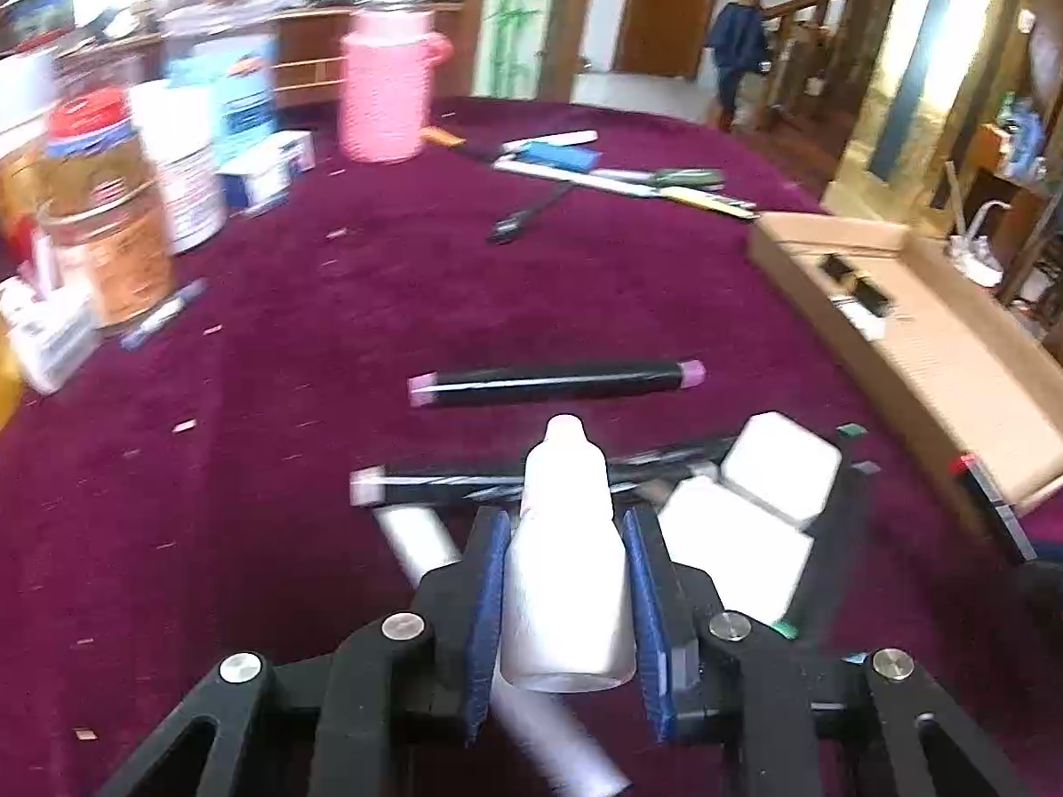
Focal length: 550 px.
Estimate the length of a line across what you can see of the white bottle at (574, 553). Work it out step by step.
Physical span ≈ 2.3 cm
Edges: (507, 556), (624, 551)
Apparent span = √((624 - 507)² + (556 - 551)²) = 117 px
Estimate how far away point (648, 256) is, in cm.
40.0
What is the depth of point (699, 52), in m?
4.456
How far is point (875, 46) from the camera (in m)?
2.676
